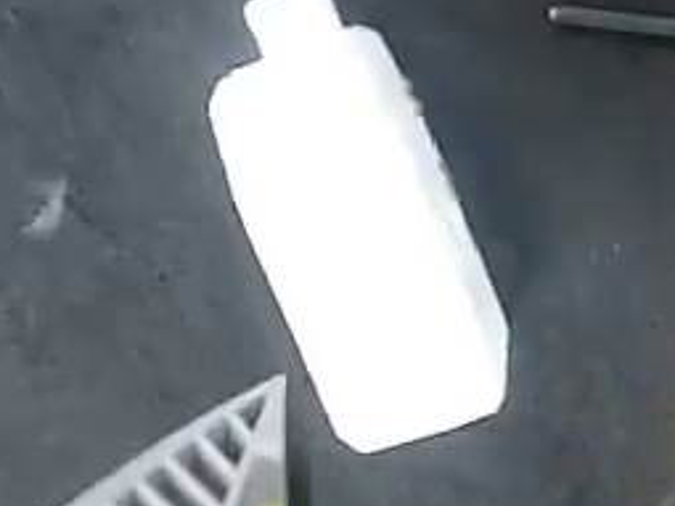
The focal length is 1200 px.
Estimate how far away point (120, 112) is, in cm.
16.3
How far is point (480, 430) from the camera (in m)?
0.172
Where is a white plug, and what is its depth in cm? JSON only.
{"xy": [350, 247], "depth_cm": 13.7}
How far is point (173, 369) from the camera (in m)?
0.172
